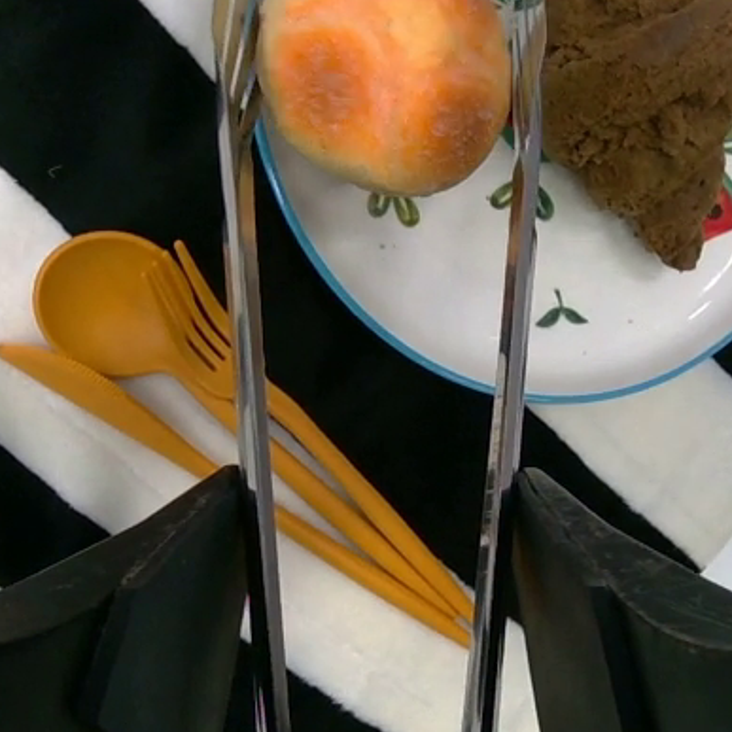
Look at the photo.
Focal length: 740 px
- Where is the white watermelon plate at 615,343 left-right relative to the gripper fingers, and how far? A rough figure will do.
- Right by 8 centimeters.
- Could you tell me how far to the left or right the dark brown lumpy bread at 644,80 is from the fingers? A rough figure will do.
- Right by 7 centimeters.
- How far forward is the white watermelon plate at 615,343, measured from the fingertips along where the gripper points? A rough figure will do.
- 10 centimeters.
- After a 26 centimeters push forward along its pointing axis, is the end effector still shy of the dark brown lumpy bread at 644,80? Reply YES or NO.
- NO.
